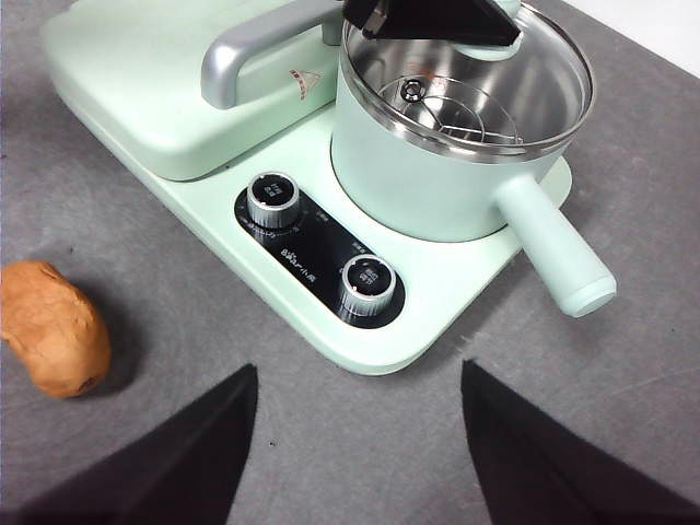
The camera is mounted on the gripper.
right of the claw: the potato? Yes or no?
No.
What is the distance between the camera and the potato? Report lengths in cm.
Approximately 28.0 cm.
